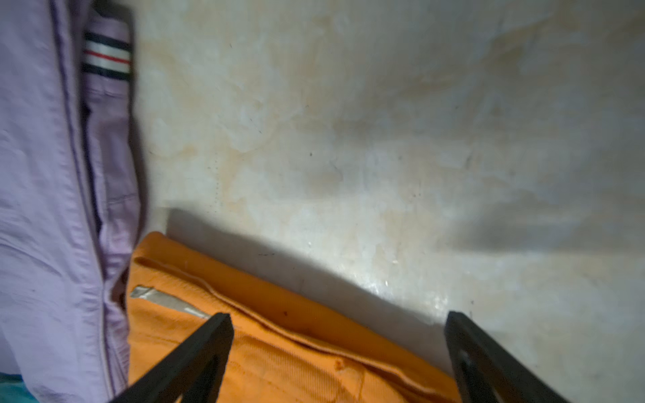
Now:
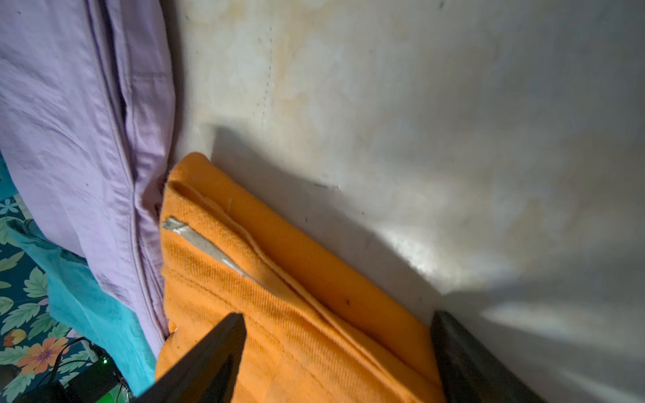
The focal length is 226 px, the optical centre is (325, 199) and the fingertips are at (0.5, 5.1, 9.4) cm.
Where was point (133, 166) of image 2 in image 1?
[104, 267]
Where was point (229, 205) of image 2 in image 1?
[185, 265]
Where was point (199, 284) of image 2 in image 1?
[165, 338]
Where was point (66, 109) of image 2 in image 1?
[20, 225]
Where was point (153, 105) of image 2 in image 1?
[124, 218]
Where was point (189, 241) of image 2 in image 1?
[154, 302]
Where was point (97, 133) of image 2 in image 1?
[70, 247]
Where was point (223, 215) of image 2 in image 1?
[182, 273]
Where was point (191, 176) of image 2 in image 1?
[152, 251]
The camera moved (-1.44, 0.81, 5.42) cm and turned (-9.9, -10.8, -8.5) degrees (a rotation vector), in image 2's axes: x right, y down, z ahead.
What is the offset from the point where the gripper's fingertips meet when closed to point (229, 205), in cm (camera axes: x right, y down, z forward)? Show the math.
Match in image 1: (185, 265)
Lens distortion: small, but non-square pixels can throw off triangulation
Estimated depth ≈ 10.5 cm
Right of the camera = (x - centre x) · depth / focal length = (229 - 325) · 10.5 / 226 = -4.5 cm
Down from the camera = (y - centre y) · depth / focal length = (205 - 199) · 10.5 / 226 = 0.3 cm
Offset = (right, down, depth) - fingertips = (-4.5, 0.3, 10.5) - (0.5, 5.1, 9.4) = (-5.0, -4.8, 1.1) cm
If I closed now, would that point be between the fingertips? no
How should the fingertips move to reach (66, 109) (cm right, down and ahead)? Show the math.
Match in image 1: (20, 225)
Lens distortion: small
Without the rotation = (20, 225) rotated by (9.9, 10.8, 8.5) degrees = (117, 150)
Shift in x = 117 - 66 = 51 px
Pixels from centre = 117 - 325 = -208 px
Depth = (focal length · move right - pixels from centre · move ahead) / shift = (226 · (-1.44) - (-208) · 5.42) / 51 = (-325.44 - (-1127.36)) / 51 = 801.92 / 51 = 15.7 cm
Right of the camera ≈ -18.1 cm
Down from the camera ≈ -5.8 cm
Offset = (right, down, depth) - fingertips = (-18.1, -5.8, 15.7) - (0.5, 5.1, 9.4) = (-18.6, -10.9, 6.3) cm
If I closed now, would that point be between the fingertips? no
